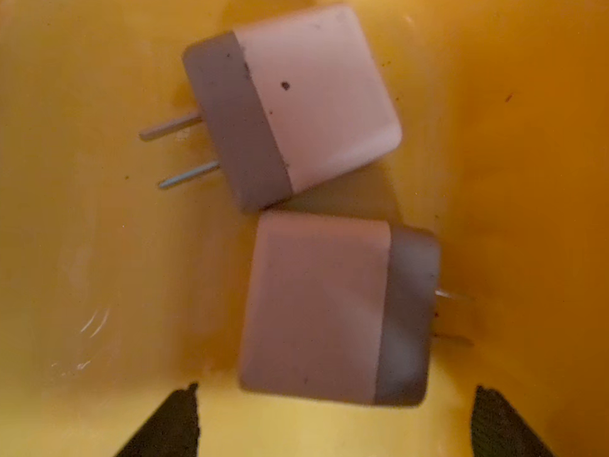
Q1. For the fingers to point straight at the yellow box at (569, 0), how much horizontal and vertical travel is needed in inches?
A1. right 2.0 inches / up 3.1 inches

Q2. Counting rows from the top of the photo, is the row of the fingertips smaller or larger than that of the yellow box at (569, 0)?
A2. larger

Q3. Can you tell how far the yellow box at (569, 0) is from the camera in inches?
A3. roughly 3.5 inches

